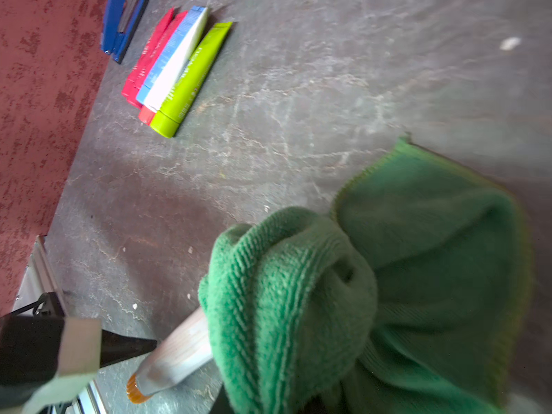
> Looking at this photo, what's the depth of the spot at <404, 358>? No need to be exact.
about 5 in
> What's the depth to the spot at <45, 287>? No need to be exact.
about 19 in
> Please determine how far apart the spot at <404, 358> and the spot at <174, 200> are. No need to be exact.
about 10 in
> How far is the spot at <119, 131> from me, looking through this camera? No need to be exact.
about 16 in
